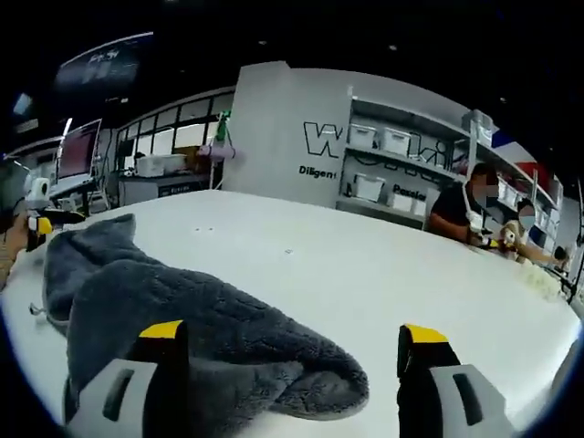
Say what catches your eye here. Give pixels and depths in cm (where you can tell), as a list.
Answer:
- towel (217,316)
- worktop (383,274): 34.2 cm

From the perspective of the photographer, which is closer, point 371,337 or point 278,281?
point 371,337

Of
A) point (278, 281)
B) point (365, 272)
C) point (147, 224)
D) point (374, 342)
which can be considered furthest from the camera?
point (147, 224)

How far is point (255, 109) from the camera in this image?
232.7 cm

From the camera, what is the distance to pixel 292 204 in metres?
0.868

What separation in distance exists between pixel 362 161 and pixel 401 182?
0.589 metres

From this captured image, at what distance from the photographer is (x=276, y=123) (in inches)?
93.60

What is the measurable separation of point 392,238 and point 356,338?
48.9cm

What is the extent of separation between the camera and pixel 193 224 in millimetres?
463

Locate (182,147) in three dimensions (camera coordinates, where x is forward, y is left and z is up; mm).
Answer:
(2403, 1710, 1367)

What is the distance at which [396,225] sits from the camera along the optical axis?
2.644ft

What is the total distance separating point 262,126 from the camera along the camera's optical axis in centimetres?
241.1

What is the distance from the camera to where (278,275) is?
0.300 meters

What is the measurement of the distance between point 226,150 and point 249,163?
501 millimetres

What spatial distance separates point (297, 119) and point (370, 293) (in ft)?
8.682

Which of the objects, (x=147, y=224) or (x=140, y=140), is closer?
(x=147, y=224)

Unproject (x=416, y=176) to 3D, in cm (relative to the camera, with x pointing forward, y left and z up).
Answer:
(211.7, -164.5, 79.1)

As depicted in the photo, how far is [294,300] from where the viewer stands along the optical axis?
243 millimetres
